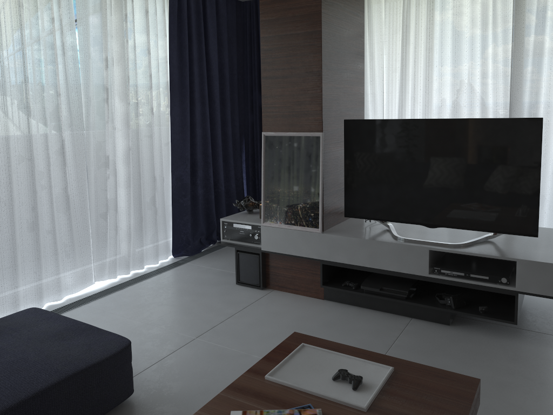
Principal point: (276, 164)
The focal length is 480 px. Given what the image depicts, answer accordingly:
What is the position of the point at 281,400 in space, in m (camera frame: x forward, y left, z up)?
(1.68, -0.02, -0.83)

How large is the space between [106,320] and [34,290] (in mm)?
596

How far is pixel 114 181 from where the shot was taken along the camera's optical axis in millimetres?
3874

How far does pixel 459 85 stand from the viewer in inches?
165

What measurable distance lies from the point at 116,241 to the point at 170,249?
2.36 feet

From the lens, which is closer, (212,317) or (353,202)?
(212,317)

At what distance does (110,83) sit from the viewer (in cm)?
381

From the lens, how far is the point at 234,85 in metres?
5.17

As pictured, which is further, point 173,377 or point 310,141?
point 310,141

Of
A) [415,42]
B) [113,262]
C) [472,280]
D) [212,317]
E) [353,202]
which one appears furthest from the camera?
[415,42]

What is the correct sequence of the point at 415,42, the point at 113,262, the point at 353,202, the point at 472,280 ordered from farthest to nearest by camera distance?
the point at 415,42, the point at 113,262, the point at 353,202, the point at 472,280

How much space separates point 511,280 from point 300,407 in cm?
179

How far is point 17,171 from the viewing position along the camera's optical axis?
3231 mm

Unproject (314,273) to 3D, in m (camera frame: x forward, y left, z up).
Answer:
(3.45, -0.28, -0.79)

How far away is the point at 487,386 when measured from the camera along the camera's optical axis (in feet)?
7.65

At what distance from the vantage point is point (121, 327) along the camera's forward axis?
3.06 meters

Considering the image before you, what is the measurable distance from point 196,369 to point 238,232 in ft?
4.50

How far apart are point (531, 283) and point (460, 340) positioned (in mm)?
516

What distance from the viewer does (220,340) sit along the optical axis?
2.86m

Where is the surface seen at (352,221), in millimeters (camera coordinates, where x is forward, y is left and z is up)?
(3680, -589, -435)

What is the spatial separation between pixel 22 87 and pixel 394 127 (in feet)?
8.16

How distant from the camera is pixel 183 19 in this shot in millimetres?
4428

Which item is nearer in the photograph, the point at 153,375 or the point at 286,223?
the point at 153,375
